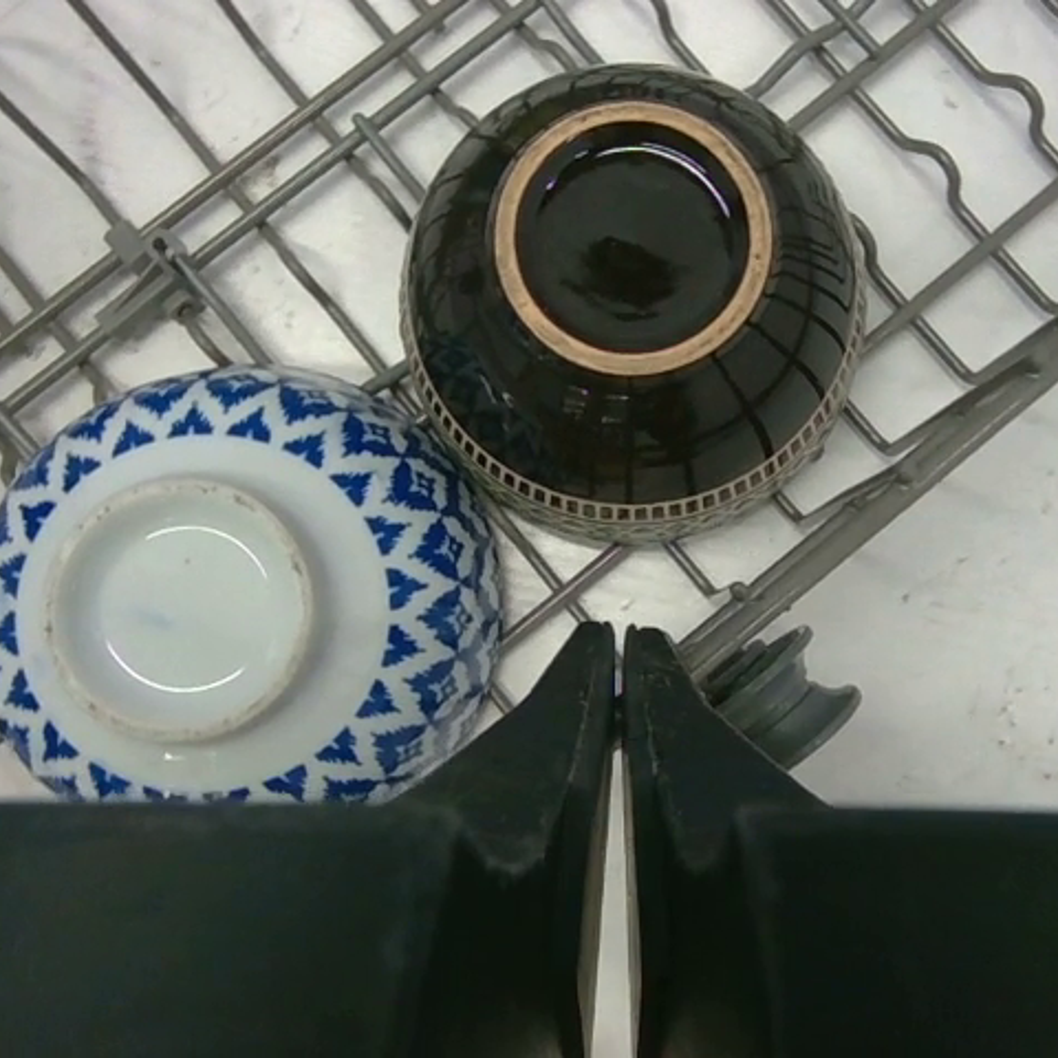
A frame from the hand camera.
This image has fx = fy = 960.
Q1. For this image, determine the depth of the dark bowl at column 633, row 287.
A) 175 millimetres
B) 386 millimetres
C) 260 millimetres
A1. A) 175 millimetres

Q2. Jaw opening for the dark bowl at column 633, row 287?
A) 54 millimetres
B) 92 millimetres
A2. B) 92 millimetres

Q3. distance from the blue-white bowl at column 236, row 585 to the dark bowl at column 633, row 287?
A) 432 millimetres
B) 93 millimetres
C) 201 millimetres
A3. B) 93 millimetres

Q4. the depth at the blue-white bowl at column 236, row 585?
A) 181 millimetres
B) 453 millimetres
C) 287 millimetres
D) 115 millimetres
A4. A) 181 millimetres

